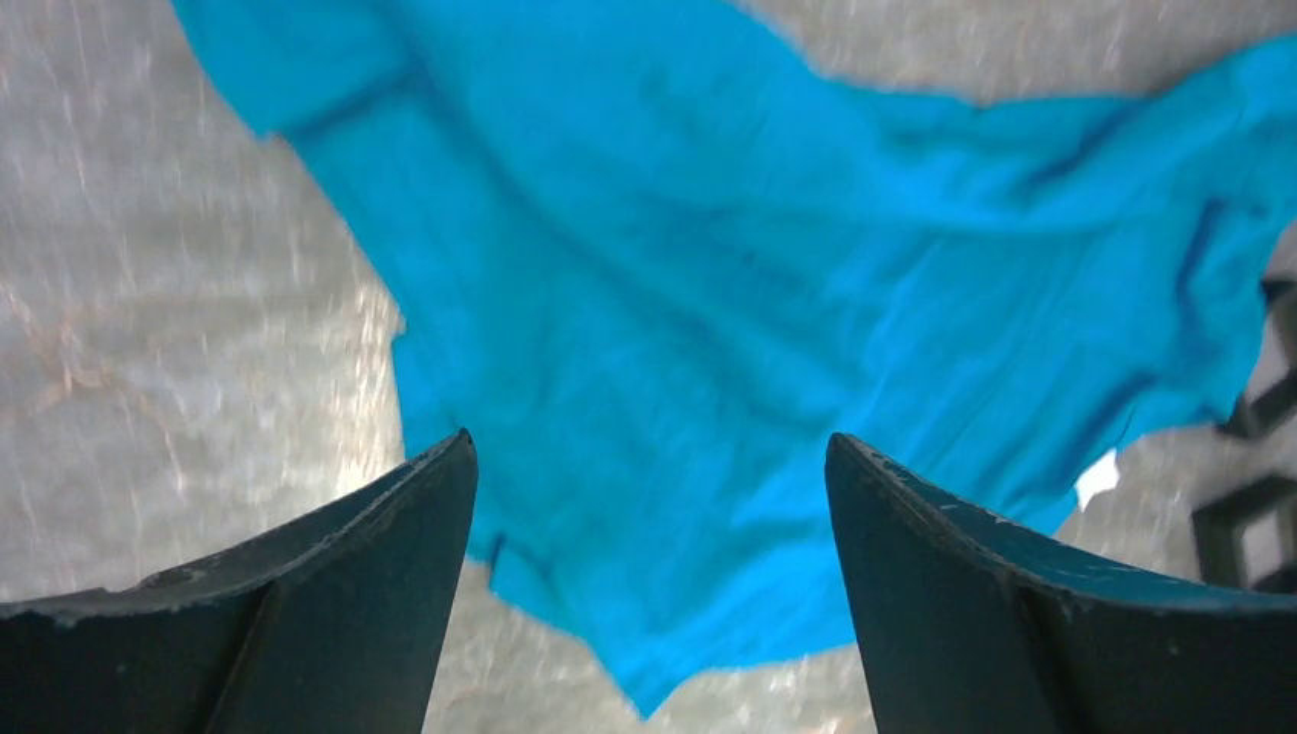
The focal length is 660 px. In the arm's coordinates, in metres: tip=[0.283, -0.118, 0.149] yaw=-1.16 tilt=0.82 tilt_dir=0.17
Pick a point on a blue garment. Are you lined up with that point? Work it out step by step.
Blue garment: at (722, 256)
Where the gripper would land if it went straight down: (576, 386)
Gap right in the picture ≈ 0.062 m
Gap up in the picture ≈ 0.054 m
Picture right, in the arm's axes = (cos(yaw), sin(yaw)) = (cos(-1.16), sin(-1.16)) = (0.399, -0.917)
Picture up, in the arm's axes = (-sin(yaw), cos(yaw)) = (0.917, 0.399)
Move = gap right × picture right + gap up × picture up = 0.062 × (0.399, -0.917) + 0.054 × (0.917, 0.399) = (0.074, -0.035) m
Goal = tip + move = (0.283, -0.118) + (0.074, -0.035) = (0.357, -0.153) m
Distance to move = √(0.074² + (-0.035)²) = 0.082 m
Lined up (within 0.02 m)? 0.082 ≥ 0.02, so no
